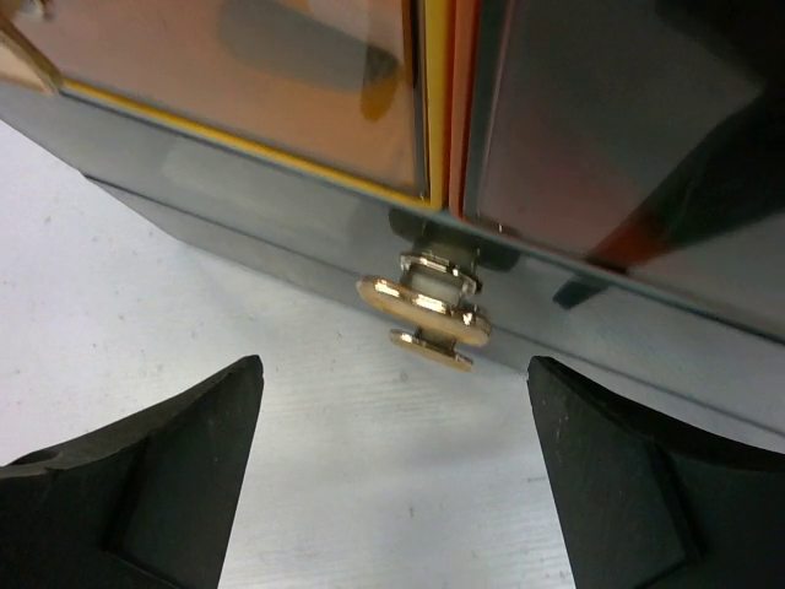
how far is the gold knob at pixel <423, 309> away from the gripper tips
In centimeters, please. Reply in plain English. Approximately 3.1 cm.
